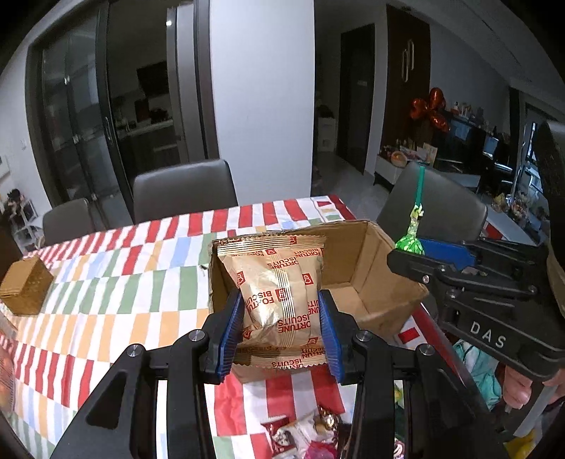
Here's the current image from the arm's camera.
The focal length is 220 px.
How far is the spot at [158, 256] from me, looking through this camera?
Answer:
0.46 m
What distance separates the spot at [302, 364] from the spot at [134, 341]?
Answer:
0.35 m
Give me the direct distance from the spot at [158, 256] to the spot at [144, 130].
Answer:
3.11 m
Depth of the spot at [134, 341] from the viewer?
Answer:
0.29 m
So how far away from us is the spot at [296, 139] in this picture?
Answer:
1.24 m
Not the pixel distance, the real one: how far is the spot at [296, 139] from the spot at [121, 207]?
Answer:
1.43 m
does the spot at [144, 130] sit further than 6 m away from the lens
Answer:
nope
